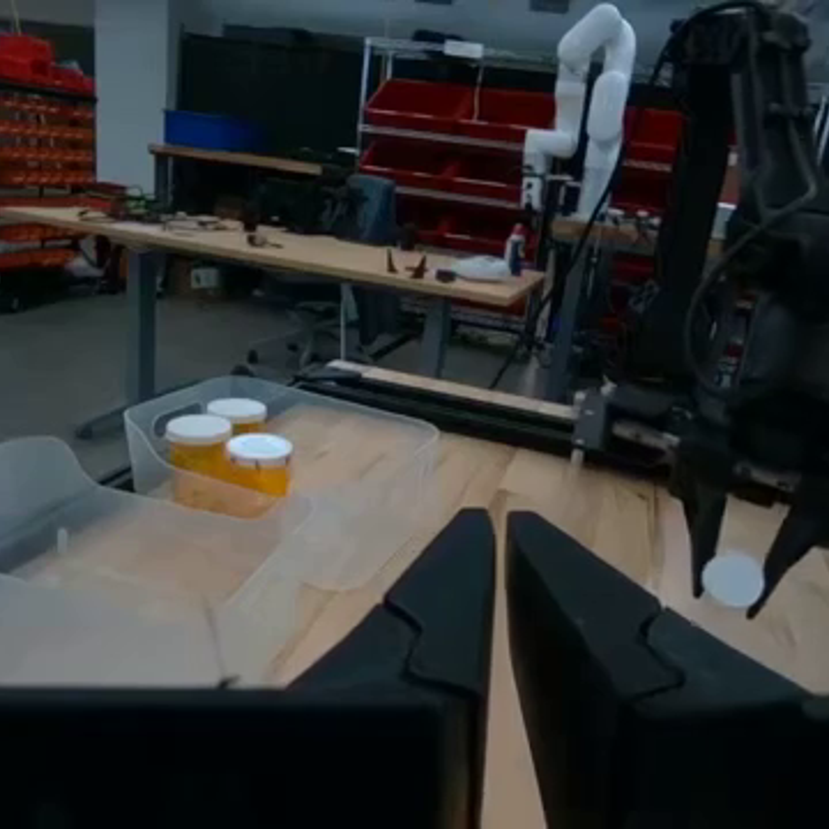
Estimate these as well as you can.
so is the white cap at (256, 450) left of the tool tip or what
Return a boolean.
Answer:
True
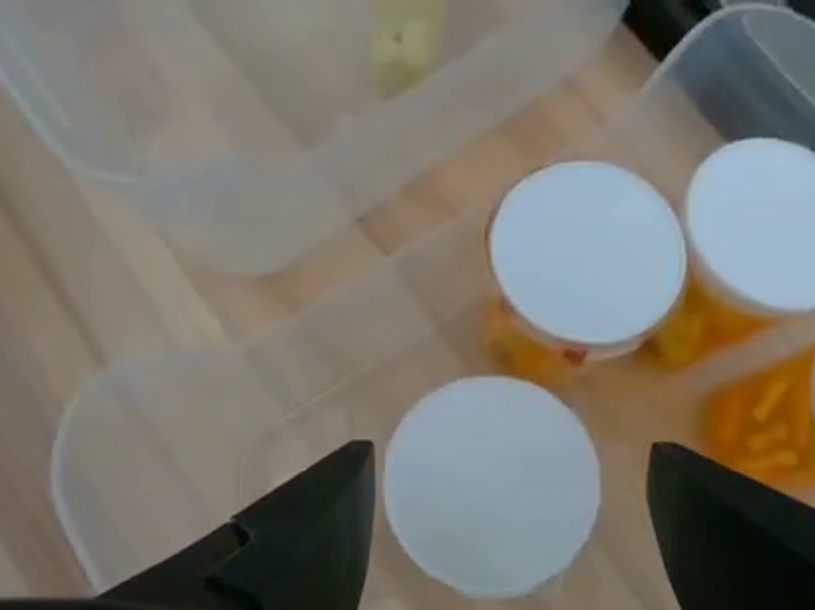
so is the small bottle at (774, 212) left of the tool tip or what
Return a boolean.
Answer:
False
